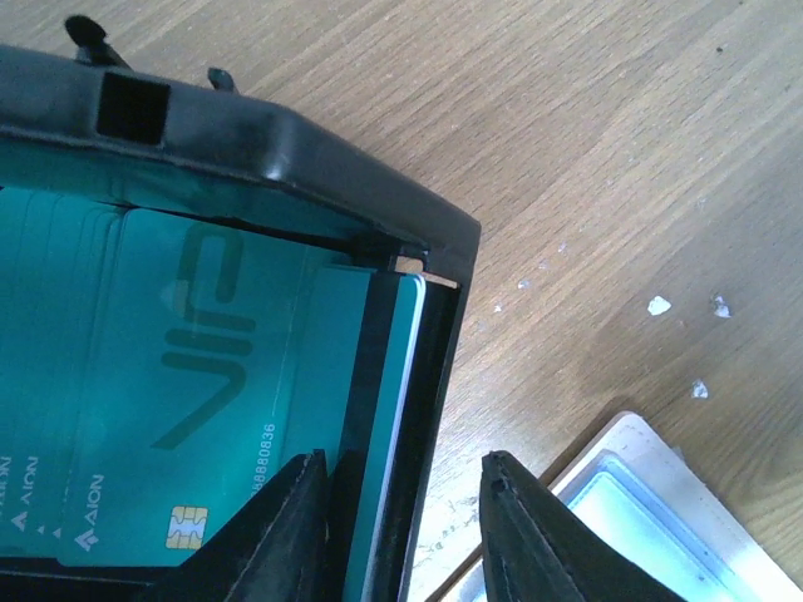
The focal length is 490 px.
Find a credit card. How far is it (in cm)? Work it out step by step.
Position in the image: (191, 379)
Edges: (87, 380), (283, 430)
Size in pixels = √((283 − 87)² + (430 − 380)²) = 202 px
Real size ≈ 4.7 cm
Distance from the camera = focal length × real size ÷ size in pixels = 490 × 4.7 ÷ 202 = 11.4 cm
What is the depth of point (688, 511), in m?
0.158
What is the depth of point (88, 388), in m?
0.115
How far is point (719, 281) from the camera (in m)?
0.153
